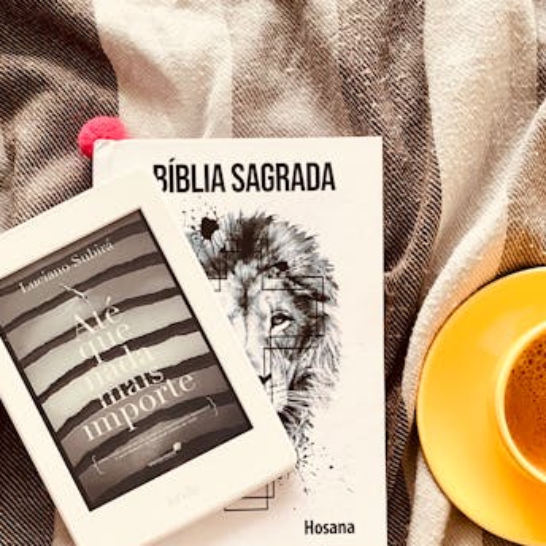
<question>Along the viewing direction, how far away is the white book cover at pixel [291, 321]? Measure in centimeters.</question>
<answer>Around 92.9 centimeters.</answer>
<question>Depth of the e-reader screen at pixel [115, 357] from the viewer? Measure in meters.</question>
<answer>Roughly 0.908 meters from the viewpoint.</answer>
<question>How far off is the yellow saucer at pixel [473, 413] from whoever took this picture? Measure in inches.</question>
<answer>Somewhere near 36.1 inches.</answer>
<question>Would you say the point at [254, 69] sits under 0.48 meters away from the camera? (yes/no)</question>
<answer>no</answer>
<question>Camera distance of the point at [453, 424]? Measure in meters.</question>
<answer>Roughly 0.918 meters from the viewpoint.</answer>
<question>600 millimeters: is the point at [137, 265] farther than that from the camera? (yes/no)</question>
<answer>yes</answer>
